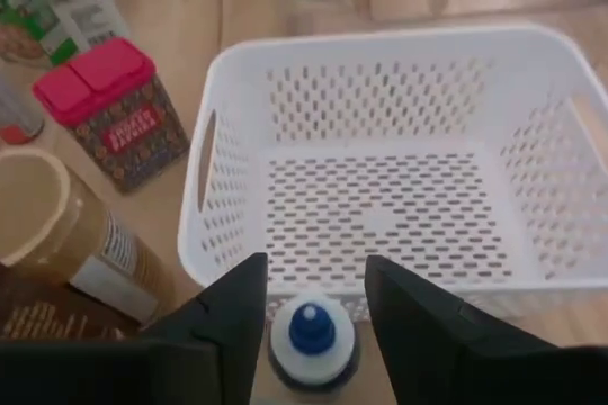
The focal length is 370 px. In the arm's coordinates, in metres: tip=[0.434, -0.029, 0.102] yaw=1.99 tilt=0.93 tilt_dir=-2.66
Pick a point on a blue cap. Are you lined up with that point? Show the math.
Blue cap: at (314, 336)
Where the gripper would land if lowered vertically: (325, 289)
Gap right in the image: about -0.004 m
Gap up in the image: about -0.018 m
Image right, in the arm's axes = (cos(yaw), sin(yaw)) = (cos(1.99), sin(1.99)) = (-0.407, 0.913)
Image up, in the arm's axes = (-sin(yaw), cos(yaw)) = (-0.913, -0.407)
Move = gap right * image right + gap up * image up = -0.004 * (-0.407, 0.913) + (-0.018) * (-0.913, -0.407) = (0.018, 0.004) m
Target = tip + move = (0.434, -0.029) + (0.018, 0.004) = (0.452, -0.025) m
Length of the move = sqrt(0.018^2 + 0.004^2) = 0.018 m
Lined up (within 0.02 m)? 0.018 < 0.02, so yes
